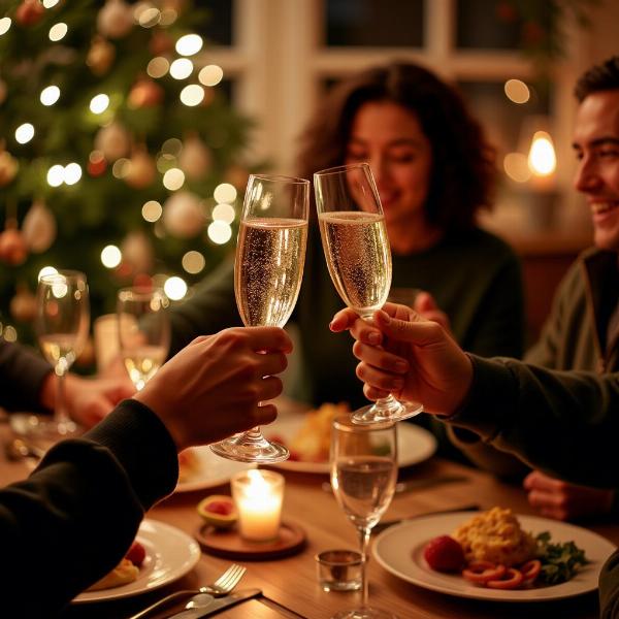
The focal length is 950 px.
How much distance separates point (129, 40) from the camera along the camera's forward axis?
3.08m

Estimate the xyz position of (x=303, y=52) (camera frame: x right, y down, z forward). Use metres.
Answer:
(-0.02, -1.08, 3.97)

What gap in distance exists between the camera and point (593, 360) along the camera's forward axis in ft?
6.05

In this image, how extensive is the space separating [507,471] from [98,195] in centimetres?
178

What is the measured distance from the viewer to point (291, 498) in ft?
5.17

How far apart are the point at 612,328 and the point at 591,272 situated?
0.12 meters

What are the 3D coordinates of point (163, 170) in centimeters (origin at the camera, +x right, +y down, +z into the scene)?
(-49, -47, 318)

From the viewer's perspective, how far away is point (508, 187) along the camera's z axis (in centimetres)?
411

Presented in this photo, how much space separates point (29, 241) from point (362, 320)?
181 cm

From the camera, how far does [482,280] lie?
94.3 inches

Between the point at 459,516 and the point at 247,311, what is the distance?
57 centimetres

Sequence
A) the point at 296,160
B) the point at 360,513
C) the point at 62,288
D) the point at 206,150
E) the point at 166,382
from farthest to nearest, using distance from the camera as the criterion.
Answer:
the point at 206,150
the point at 296,160
the point at 62,288
the point at 360,513
the point at 166,382

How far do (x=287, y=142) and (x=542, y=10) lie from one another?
3.80 feet

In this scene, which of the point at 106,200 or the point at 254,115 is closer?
the point at 106,200

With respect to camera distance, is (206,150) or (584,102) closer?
(584,102)

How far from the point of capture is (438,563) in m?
1.24

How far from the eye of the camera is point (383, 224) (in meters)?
1.10

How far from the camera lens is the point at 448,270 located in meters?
2.44

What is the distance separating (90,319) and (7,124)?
0.69m

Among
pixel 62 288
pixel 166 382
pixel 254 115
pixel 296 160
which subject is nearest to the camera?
pixel 166 382

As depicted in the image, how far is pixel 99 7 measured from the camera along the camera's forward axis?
3352 millimetres

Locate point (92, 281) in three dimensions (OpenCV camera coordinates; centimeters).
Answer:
(-70, -9, 306)

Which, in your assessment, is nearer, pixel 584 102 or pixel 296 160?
pixel 584 102
